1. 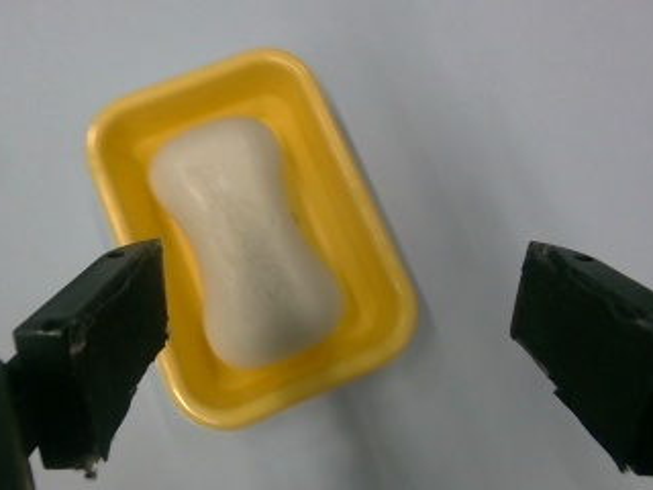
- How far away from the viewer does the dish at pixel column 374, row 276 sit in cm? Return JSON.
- {"estimate_cm": 17.2}
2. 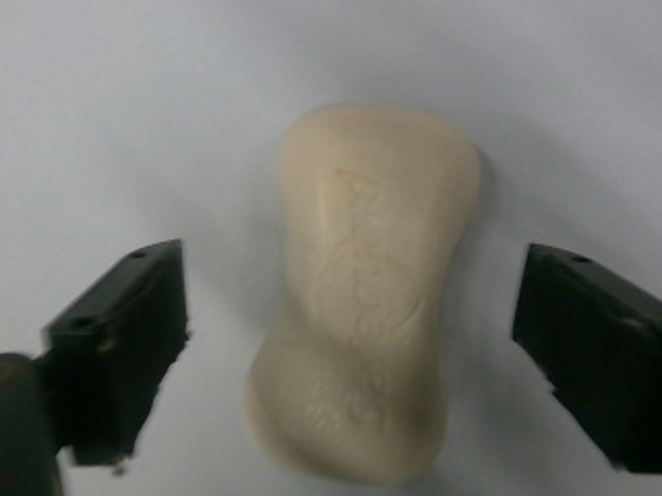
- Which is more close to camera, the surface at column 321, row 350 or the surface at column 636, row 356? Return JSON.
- {"estimate": "surface at column 636, row 356"}
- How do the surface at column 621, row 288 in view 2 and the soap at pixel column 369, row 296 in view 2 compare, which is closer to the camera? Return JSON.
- {"estimate": "surface at column 621, row 288 in view 2"}
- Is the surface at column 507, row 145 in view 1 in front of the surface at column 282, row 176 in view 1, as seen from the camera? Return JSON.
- {"estimate": false}
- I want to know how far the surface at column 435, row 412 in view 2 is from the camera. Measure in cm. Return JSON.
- {"estimate_cm": 10.7}
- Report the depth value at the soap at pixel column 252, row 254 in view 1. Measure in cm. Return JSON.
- {"estimate_cm": 15.2}
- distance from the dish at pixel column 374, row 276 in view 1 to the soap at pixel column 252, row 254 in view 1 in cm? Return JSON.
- {"estimate_cm": 4.9}
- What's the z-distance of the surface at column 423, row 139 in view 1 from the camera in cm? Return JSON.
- {"estimate_cm": 21.2}
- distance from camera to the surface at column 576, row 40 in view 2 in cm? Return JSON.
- {"estimate_cm": 13.6}
